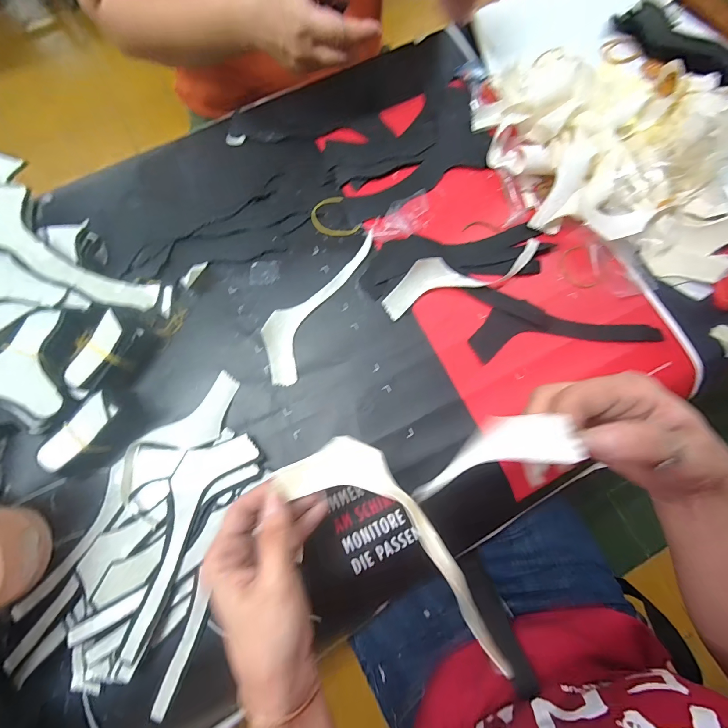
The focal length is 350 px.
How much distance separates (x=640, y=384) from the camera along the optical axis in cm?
19.4

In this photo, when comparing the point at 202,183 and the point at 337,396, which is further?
the point at 202,183

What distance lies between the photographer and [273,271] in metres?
0.368

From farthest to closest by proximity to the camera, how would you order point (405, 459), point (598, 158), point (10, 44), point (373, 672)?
point (10, 44)
point (373, 672)
point (598, 158)
point (405, 459)

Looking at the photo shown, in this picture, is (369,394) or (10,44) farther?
(10,44)

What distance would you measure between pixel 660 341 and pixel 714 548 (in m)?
0.195

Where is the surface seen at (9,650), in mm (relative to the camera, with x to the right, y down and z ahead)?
(-286, 231, 281)

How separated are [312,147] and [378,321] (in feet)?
0.727

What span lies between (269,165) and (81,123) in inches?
70.60

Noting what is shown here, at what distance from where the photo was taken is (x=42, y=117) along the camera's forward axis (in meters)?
1.425

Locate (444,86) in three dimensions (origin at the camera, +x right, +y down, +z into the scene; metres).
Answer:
(0.096, -0.328, 0.412)

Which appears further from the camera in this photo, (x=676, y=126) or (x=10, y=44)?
(x=10, y=44)

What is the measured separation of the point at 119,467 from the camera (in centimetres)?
31.2

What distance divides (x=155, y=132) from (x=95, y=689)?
209.8 cm

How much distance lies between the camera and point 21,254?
0.311 meters

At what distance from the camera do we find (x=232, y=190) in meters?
0.380

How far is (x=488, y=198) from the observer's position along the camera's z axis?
388 millimetres

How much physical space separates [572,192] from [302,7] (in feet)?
1.008

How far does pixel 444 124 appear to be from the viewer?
0.397 metres

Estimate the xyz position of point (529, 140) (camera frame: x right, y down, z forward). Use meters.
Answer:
(0.185, -0.251, 0.391)

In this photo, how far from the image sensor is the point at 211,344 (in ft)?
1.140

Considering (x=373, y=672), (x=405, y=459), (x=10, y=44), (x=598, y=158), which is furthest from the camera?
(x=10, y=44)

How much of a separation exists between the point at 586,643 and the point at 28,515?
52.1cm
